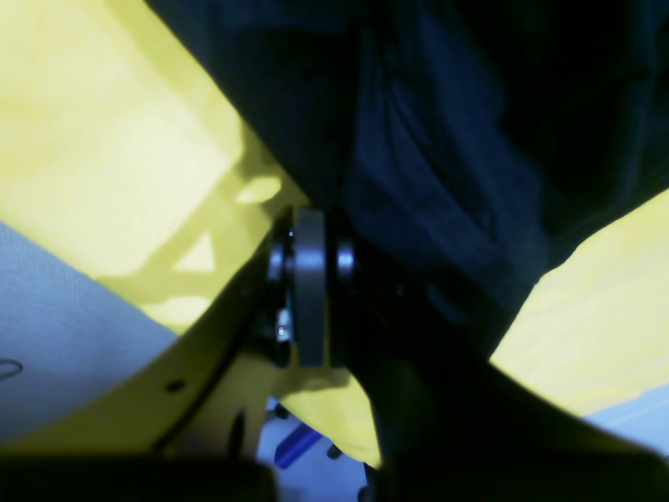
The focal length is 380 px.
The point at <51, 136> is how far from the camera, in mm?
124 millimeters
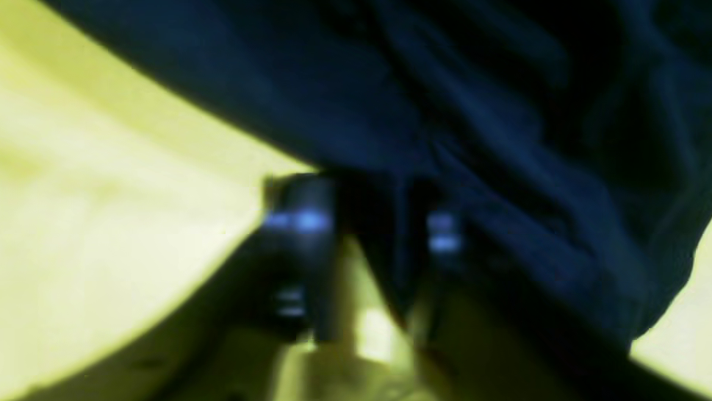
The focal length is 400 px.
The point at <465, 117> is how far from the camera, in mm?
108 millimeters
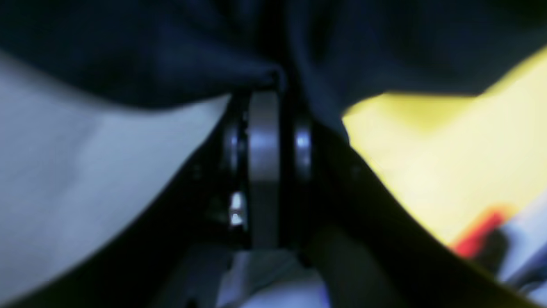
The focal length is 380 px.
The point at <35, 181> is how far from the camera, in mm?
143 millimeters
